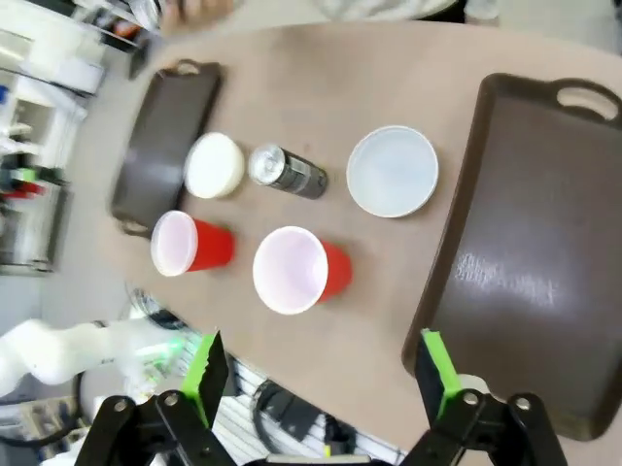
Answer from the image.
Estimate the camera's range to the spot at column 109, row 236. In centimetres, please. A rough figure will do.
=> 80 cm
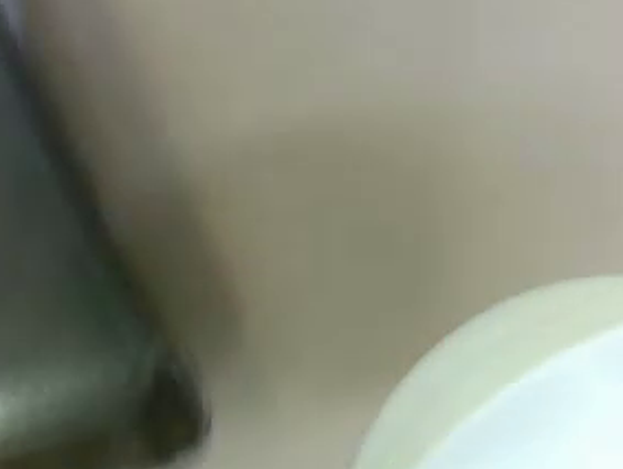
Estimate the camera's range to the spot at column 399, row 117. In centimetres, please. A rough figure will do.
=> 26 cm
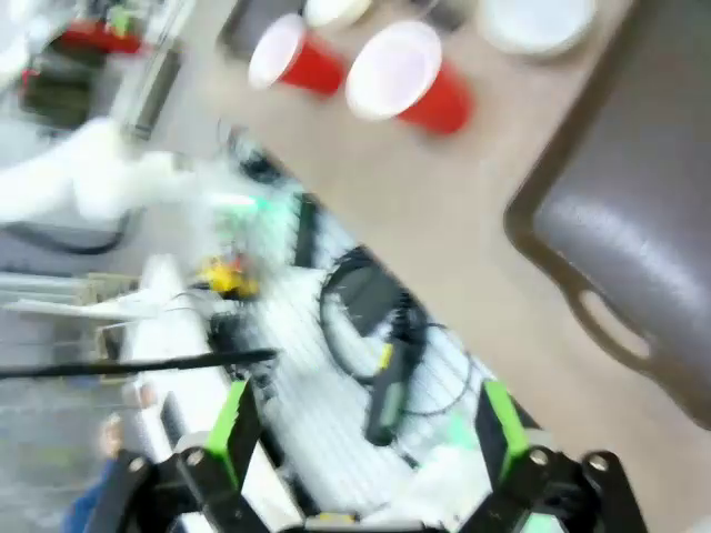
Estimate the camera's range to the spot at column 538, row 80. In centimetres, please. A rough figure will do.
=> 36 cm
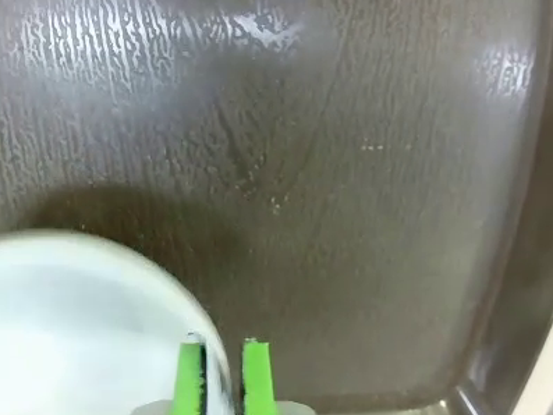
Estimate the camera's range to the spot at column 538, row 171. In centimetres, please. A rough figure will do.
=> 20 cm
